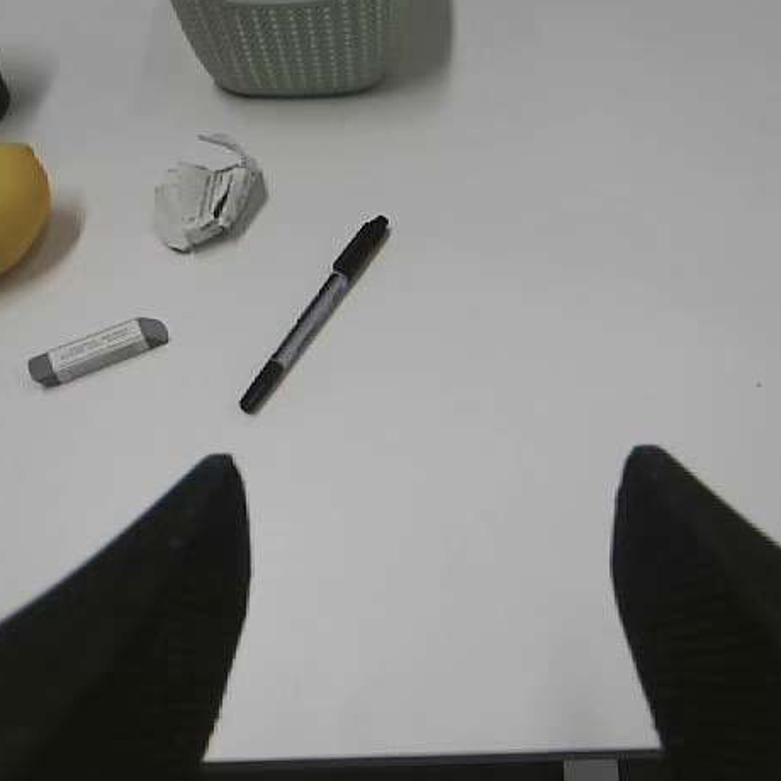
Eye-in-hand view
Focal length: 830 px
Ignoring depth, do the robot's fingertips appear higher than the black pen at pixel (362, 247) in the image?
no

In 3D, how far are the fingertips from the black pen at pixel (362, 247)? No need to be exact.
338 mm

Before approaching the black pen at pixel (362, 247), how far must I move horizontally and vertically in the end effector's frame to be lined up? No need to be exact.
left: 33 mm / down: 65 mm

